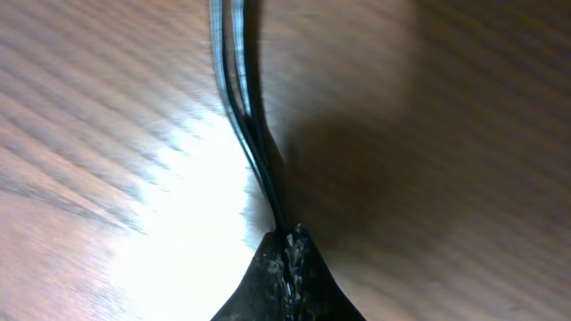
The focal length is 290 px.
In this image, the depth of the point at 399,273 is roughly 0.10 meters.
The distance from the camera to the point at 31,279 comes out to 0.12 meters.
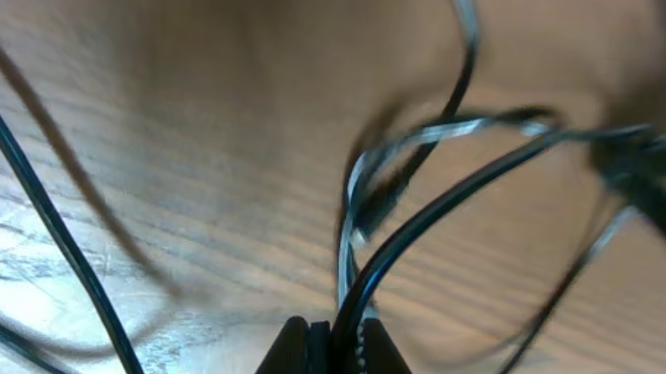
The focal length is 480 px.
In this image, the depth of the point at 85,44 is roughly 0.16 meters.
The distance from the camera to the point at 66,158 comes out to 0.16 meters.
